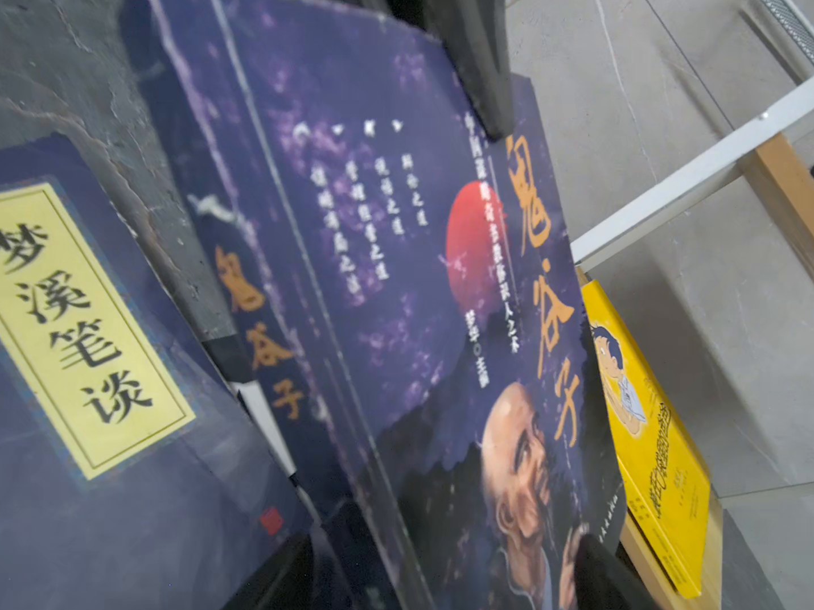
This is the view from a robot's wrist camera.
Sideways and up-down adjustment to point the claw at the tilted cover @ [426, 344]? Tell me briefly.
0.5 cm left and 5.4 cm up, roughly.
